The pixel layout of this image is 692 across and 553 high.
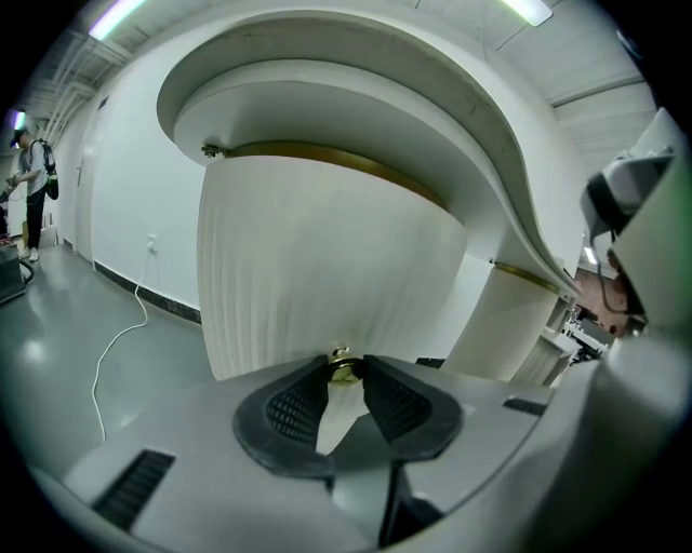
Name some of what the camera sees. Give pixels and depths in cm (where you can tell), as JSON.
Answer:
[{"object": "ribbed pedestal", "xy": [324, 269], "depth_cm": 10.2}, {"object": "tabletop", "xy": [453, 119]}, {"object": "brass knob", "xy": [342, 367], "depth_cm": 10.2}]

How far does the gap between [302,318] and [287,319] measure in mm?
11

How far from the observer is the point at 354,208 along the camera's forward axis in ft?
0.310

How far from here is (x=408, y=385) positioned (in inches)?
2.75

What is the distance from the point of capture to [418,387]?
6.6cm

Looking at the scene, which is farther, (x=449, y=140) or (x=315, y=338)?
(x=315, y=338)

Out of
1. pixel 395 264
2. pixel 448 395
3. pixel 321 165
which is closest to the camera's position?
pixel 448 395

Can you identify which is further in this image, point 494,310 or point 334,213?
point 494,310

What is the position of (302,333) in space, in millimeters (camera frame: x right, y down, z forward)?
(-31, 41, 110)

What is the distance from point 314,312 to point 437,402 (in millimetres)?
86

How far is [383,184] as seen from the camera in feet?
0.299

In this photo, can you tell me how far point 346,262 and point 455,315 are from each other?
0.763m

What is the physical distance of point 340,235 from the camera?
9.8 cm

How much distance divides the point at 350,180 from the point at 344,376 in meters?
0.129

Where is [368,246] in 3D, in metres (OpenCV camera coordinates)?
(0.014, -0.019, 0.101)

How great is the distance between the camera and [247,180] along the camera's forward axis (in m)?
0.087

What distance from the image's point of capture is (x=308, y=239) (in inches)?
3.87

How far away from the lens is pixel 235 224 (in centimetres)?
9.6
